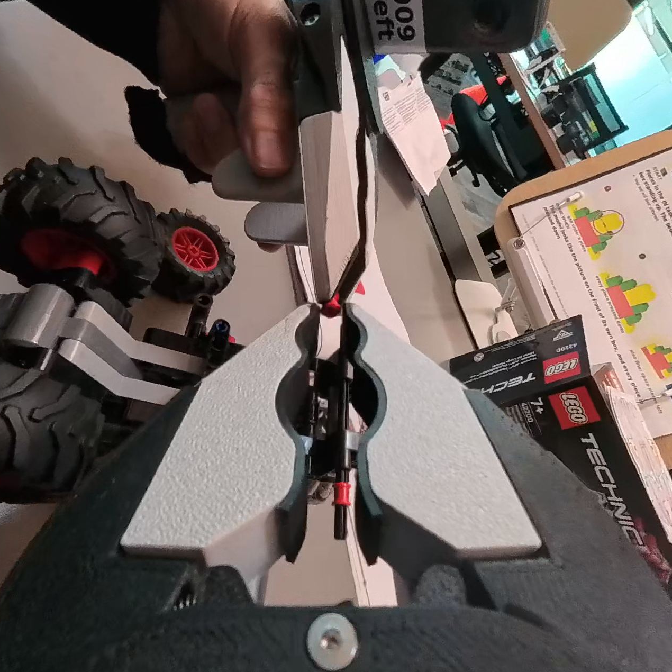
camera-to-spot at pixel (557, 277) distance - 475 mm
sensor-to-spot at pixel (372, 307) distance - 403 mm
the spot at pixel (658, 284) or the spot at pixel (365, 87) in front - The spot at pixel (365, 87)
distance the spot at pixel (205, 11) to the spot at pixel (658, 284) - 484 mm
